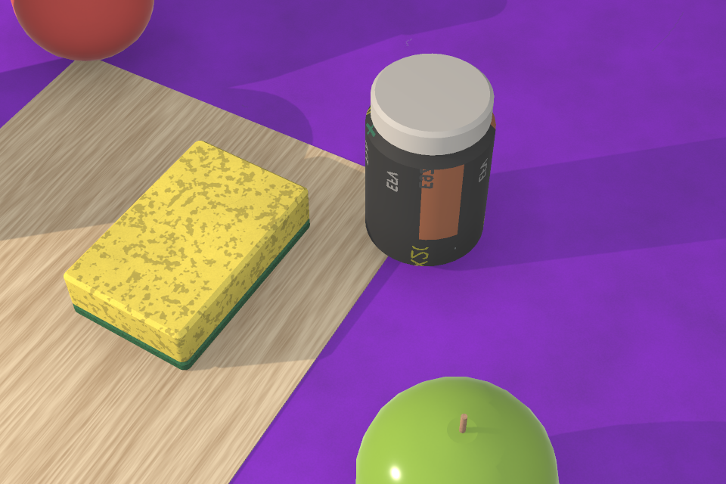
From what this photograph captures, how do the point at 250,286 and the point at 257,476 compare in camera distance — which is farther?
the point at 250,286

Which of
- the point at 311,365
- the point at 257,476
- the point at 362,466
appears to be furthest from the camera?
the point at 311,365

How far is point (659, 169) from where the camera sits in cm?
61.4

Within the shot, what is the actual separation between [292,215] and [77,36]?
178 millimetres

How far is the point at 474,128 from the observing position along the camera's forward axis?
19.64 inches

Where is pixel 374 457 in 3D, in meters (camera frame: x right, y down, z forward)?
(0.005, 0.084, 0.429)

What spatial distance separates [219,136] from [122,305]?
0.486ft

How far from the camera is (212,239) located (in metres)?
0.542

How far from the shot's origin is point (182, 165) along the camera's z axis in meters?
0.574

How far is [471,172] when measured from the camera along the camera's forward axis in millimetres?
517

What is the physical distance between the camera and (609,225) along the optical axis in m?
0.587

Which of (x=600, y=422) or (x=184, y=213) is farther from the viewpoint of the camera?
(x=184, y=213)

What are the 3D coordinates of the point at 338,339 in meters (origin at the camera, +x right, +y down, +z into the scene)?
(-0.012, 0.048, 0.540)

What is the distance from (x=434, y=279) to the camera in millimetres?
564

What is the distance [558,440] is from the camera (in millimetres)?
504

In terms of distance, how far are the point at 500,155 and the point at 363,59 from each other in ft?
0.370

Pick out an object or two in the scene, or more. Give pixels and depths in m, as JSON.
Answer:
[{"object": "sponge", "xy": [189, 253], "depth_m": 0.536}]
